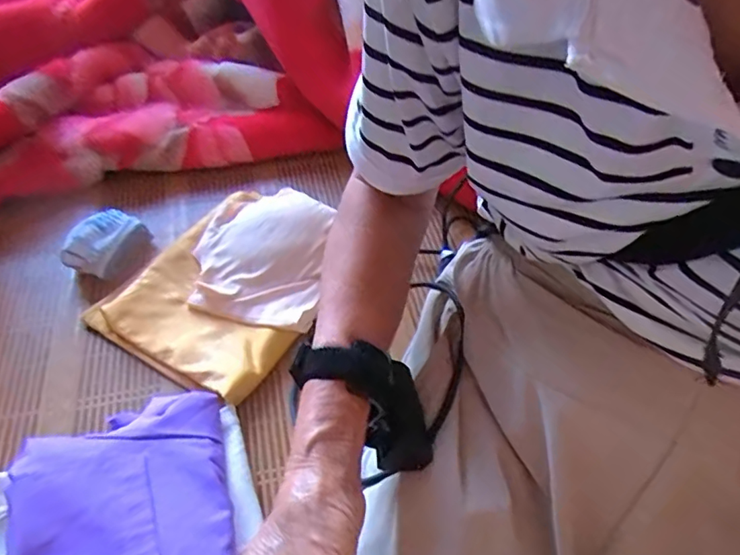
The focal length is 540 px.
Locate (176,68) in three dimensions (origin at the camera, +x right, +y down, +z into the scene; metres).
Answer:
(-0.257, -0.278, 0.710)

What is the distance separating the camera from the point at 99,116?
2.154 ft

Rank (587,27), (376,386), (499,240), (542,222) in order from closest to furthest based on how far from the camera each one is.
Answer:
(587,27)
(542,222)
(376,386)
(499,240)

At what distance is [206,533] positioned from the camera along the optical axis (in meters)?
0.365

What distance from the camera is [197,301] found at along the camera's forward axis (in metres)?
0.542

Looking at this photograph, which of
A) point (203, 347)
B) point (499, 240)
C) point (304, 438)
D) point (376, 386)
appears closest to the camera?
point (304, 438)

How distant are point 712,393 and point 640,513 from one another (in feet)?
0.272

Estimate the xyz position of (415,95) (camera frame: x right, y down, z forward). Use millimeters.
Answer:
(23, -93, 273)

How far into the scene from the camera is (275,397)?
49.2 centimetres

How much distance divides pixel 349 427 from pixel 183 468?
0.549 feet

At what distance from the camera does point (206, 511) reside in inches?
14.79

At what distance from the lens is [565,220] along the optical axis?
25.2cm

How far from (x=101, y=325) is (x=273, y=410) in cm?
19.6

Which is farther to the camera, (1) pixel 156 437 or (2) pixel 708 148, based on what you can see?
(1) pixel 156 437

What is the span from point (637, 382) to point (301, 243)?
1.126 feet

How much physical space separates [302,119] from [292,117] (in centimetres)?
1.4

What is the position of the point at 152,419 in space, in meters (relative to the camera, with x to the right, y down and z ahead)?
(-0.174, 0.113, 0.427)

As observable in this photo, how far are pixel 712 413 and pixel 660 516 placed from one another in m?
0.068

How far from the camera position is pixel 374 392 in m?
0.325

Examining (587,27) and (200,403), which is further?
(200,403)

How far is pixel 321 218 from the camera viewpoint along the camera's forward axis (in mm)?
563

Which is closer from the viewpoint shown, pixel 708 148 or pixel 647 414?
pixel 708 148

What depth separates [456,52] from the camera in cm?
23.5
